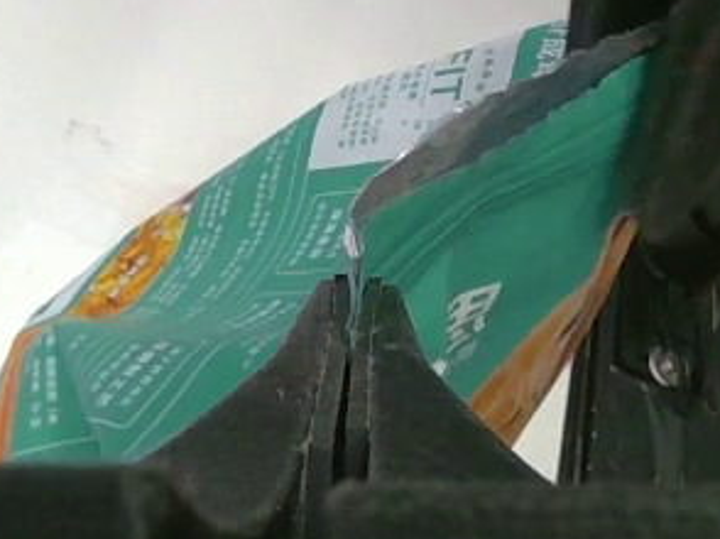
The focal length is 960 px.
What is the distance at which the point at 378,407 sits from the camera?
0.319 ft

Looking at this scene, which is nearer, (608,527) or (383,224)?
(608,527)

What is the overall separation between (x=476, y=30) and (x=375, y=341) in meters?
0.617

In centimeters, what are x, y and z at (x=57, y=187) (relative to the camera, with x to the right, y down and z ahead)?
(-16.3, -4.5, 52.2)

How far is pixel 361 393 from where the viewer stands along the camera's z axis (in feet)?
0.334

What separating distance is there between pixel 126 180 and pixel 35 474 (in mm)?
519

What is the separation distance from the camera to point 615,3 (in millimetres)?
177

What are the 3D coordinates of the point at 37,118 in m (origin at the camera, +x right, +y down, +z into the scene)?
(-0.179, -0.084, 0.536)

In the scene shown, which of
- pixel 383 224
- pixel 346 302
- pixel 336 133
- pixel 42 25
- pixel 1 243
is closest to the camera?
pixel 346 302

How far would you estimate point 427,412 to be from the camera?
0.315 feet

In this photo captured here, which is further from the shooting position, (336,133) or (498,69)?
(336,133)

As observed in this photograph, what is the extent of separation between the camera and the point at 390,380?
0.344ft

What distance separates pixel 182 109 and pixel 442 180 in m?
0.434

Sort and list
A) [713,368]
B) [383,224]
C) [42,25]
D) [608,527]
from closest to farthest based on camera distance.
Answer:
1. [608,527]
2. [383,224]
3. [42,25]
4. [713,368]

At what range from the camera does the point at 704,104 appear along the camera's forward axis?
0.174 metres

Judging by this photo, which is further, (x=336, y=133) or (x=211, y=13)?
(x=211, y=13)

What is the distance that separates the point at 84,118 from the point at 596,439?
35.0 cm

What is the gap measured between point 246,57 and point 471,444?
1.801 ft

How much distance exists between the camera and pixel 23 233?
502 mm

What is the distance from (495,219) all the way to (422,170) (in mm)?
19

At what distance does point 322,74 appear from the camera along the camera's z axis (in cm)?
62.6

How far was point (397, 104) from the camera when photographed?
0.911 ft

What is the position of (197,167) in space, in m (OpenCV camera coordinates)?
(-0.094, -0.060, 0.559)
